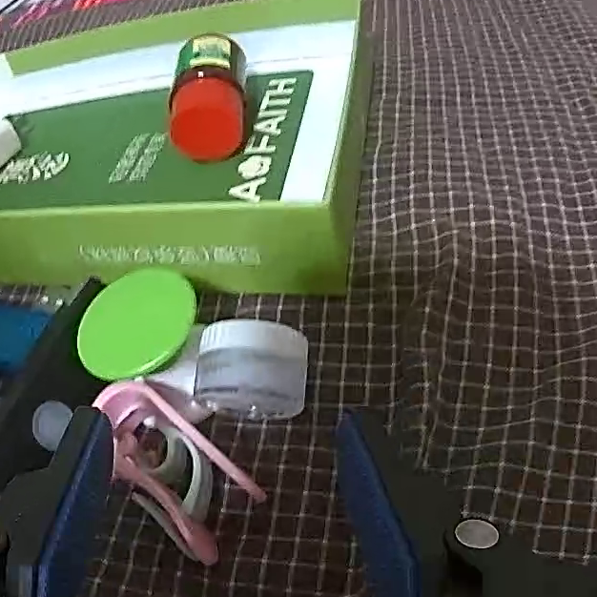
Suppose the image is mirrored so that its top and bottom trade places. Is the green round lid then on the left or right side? left
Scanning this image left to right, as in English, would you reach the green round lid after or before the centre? before
